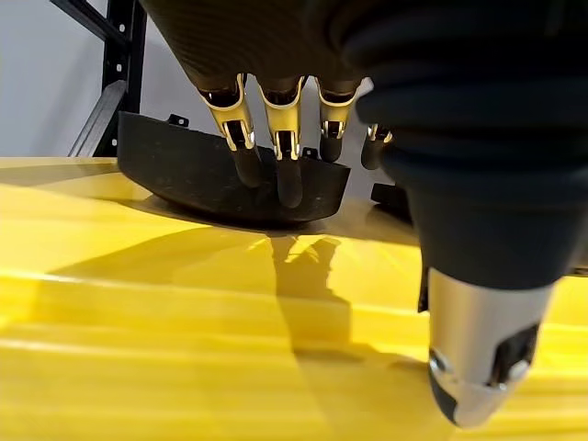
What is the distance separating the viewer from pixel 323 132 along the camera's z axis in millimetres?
191

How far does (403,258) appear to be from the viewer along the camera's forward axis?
19.2 centimetres

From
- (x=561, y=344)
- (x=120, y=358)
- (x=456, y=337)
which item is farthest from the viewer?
(x=561, y=344)

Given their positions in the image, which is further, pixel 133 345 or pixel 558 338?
pixel 558 338

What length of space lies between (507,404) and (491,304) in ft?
0.238

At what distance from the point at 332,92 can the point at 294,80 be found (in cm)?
3.6

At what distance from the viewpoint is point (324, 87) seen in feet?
0.509

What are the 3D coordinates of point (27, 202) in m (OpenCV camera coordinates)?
(-0.138, -0.017, 0.146)

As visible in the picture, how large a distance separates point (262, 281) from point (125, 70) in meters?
0.580

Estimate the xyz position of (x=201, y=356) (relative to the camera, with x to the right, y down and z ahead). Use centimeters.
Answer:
(-3.1, 3.8, 9.2)

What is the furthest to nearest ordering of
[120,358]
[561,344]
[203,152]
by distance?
[203,152], [561,344], [120,358]

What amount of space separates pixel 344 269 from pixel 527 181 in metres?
0.104

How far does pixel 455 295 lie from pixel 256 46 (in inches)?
3.10

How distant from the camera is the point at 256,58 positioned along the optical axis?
8.1 centimetres

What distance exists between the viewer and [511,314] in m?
0.060

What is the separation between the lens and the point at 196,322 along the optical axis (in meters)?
0.097

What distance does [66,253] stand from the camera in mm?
106

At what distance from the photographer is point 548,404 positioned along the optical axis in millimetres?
107

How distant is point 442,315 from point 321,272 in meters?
0.073

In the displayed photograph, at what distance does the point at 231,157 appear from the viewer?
181mm

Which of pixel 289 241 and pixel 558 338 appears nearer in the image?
pixel 558 338

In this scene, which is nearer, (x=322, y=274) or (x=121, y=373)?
(x=121, y=373)

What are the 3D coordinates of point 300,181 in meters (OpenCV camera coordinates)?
(0.001, -0.035, 0.180)
